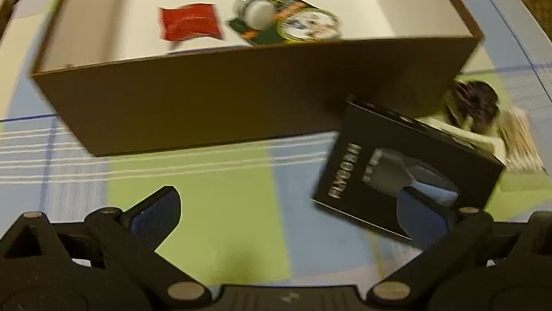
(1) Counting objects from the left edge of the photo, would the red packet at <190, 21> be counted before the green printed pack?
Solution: yes
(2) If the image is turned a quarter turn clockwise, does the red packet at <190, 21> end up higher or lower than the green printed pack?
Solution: higher
